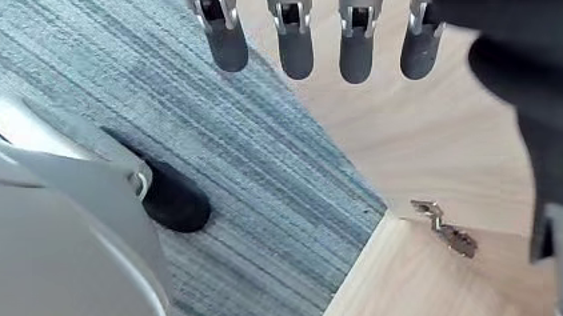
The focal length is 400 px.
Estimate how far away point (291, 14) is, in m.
0.145
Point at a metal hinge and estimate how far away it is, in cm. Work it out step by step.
Pixel: (460, 242)
Edges: (417, 200), (474, 254)
Apparent size = √((474 - 417)² + (254 - 200)²) = 79 px
Real size ≈ 10.5 cm
Depth = focal length × real size / apparent size = 400 × 10.5 / 79 = 53.2 cm
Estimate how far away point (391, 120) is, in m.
0.429
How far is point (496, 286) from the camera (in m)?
0.620
